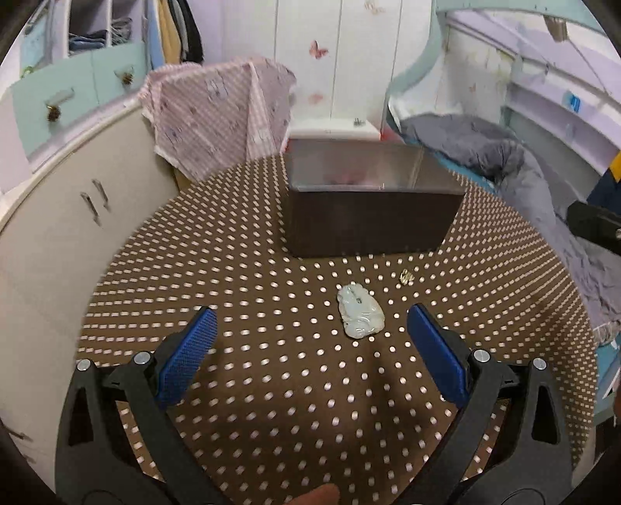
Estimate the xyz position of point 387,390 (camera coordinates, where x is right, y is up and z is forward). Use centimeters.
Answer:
(4.6, -9.1, 12.0)

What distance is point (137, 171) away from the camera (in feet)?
2.324

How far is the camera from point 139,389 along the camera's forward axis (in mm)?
48

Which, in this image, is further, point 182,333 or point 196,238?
point 196,238

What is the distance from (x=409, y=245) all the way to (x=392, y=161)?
2.90 inches

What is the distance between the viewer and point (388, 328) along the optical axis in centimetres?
15.2

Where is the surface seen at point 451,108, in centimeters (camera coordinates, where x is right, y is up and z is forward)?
(108.6, 102.2, 142.3)

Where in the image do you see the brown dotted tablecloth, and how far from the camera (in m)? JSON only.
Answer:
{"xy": [272, 388], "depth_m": 0.121}

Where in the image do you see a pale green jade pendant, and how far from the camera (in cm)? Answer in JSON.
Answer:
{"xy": [360, 312], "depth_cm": 15.4}

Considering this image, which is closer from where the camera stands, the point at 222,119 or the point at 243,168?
the point at 243,168

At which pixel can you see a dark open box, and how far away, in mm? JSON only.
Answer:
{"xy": [369, 225], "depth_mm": 180}

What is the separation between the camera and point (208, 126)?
82.1 cm

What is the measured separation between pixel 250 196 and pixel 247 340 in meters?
0.163

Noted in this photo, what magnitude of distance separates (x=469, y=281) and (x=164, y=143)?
1089 mm

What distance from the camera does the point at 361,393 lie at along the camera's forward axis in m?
0.120

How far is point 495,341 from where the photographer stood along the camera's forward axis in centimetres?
13.6

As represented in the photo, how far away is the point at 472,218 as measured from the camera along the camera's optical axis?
245 mm

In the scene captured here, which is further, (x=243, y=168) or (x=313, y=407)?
(x=243, y=168)

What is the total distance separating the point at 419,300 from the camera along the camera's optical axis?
0.168m

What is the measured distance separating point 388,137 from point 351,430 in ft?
5.458
